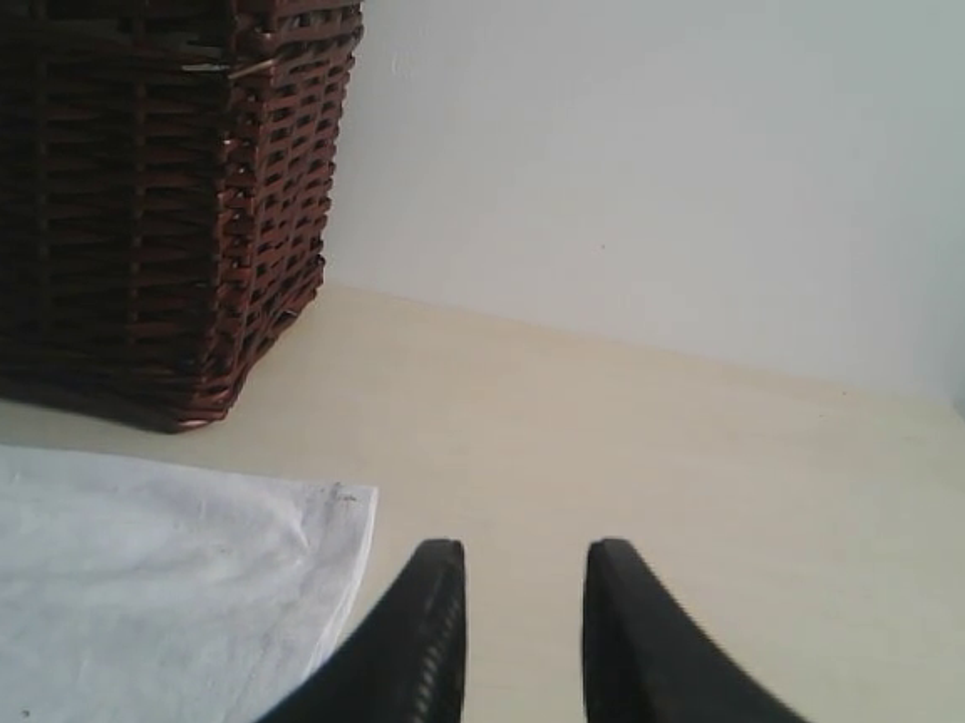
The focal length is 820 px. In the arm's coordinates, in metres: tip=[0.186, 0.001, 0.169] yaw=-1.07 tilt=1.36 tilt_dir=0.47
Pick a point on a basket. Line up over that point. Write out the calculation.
Basket: pixel (141, 201)
Spot straight below the gripper: below the image
Offset right in the image ≈ -0.166 m
Offset up in the image ≈ 0.298 m
Image right, in the arm's axes = (cos(yaw), sin(yaw)) = (cos(-1.07), sin(-1.07)) = (0.480, -0.877)
Image up, in the arm's axes = (-sin(yaw), cos(yaw)) = (0.877, 0.480)
Move = offset right × image right + offset up × image up = -0.166 × (0.480, -0.877) + 0.298 × (0.877, 0.480) = (0.182, 0.289) m
New position = tip + move = (0.186, 0.001) + (0.182, 0.289) = (0.368, 0.290) m
Distance to move = √(0.182² + 0.289²) = 0.342 m
Lined up before moving (within 0.02 m)? 0.342 ≥ 0.02, so no
